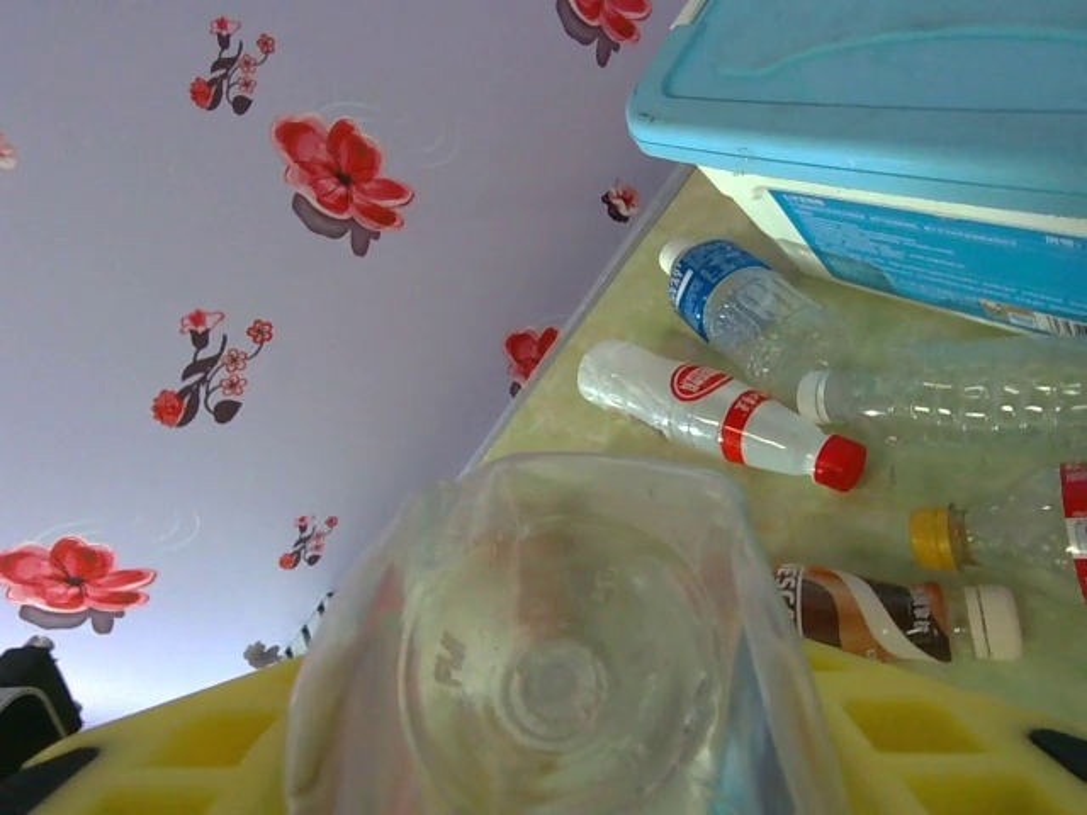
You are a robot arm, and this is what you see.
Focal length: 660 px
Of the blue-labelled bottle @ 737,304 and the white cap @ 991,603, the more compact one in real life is the white cap.
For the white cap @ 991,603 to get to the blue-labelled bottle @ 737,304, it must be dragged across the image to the left.
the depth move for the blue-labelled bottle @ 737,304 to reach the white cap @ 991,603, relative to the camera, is closer
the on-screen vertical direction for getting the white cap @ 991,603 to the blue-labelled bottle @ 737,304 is up
